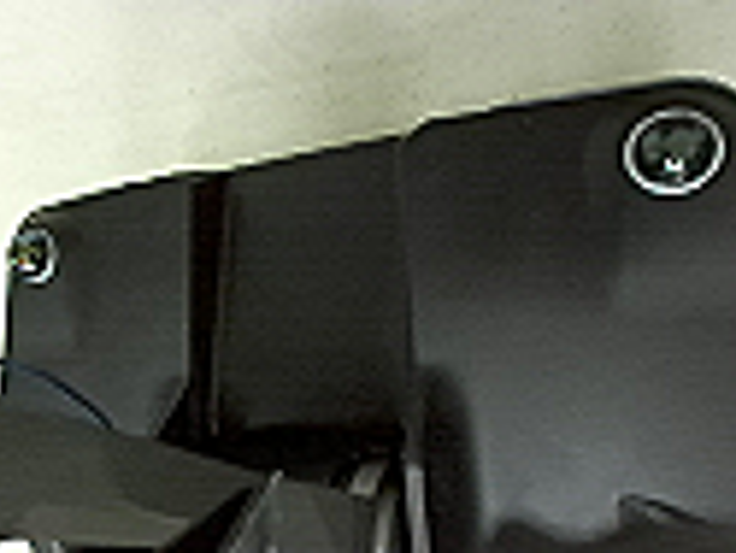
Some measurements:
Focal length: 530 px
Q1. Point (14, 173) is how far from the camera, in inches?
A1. 35.0 in.

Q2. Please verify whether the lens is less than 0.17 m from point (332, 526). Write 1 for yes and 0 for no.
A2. 0

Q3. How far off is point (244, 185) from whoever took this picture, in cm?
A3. 49.7 cm.

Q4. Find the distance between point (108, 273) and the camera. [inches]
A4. 18.9 in.

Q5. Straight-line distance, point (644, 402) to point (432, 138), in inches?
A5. 8.8 in.

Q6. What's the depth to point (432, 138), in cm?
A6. 38.3 cm.

